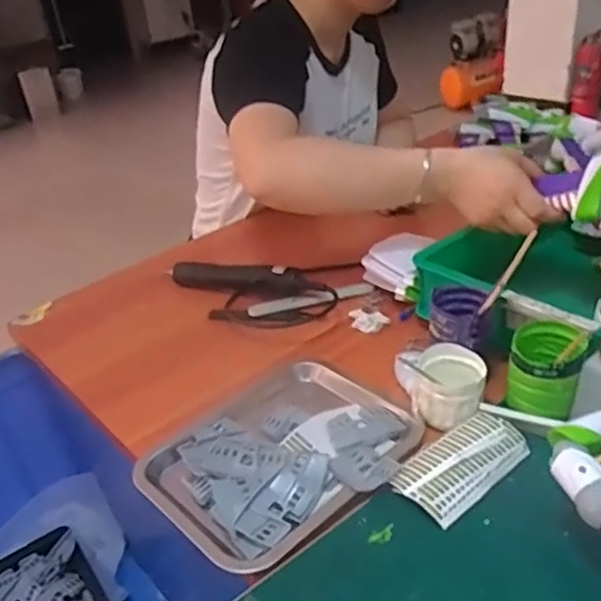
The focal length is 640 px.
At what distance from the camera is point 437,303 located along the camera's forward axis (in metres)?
0.682

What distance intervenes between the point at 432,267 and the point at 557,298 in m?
0.211

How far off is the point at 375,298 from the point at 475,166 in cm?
21.0

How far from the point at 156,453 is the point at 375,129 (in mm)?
757

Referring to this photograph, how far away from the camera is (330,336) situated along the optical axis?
79.7 cm

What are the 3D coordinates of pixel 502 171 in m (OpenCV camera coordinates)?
(0.222, -0.141, 0.738)

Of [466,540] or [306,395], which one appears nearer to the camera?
[466,540]

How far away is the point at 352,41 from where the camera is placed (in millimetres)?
1074

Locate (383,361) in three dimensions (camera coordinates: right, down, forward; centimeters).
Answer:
(9.5, 7.0, 74.6)

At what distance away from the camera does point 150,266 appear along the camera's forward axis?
0.986 meters

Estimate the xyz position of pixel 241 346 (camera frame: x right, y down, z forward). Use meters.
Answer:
(-0.074, 0.057, 0.795)

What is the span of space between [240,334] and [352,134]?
47.3 cm

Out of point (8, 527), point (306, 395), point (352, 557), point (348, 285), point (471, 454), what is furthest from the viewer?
point (8, 527)

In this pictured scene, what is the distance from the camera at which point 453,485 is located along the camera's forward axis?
21.50 inches

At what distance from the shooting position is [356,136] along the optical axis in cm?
113.8

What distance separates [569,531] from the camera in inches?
20.42

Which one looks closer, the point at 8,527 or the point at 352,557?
the point at 352,557

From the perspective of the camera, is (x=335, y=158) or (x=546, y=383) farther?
(x=335, y=158)

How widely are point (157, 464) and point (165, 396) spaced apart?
123 millimetres

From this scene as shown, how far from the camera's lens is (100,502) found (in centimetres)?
98.7

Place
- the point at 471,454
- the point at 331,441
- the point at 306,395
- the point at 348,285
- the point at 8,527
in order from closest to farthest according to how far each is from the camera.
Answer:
the point at 471,454, the point at 331,441, the point at 306,395, the point at 348,285, the point at 8,527

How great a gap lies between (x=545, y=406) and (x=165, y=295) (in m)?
0.522

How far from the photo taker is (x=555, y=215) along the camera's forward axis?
2.379ft
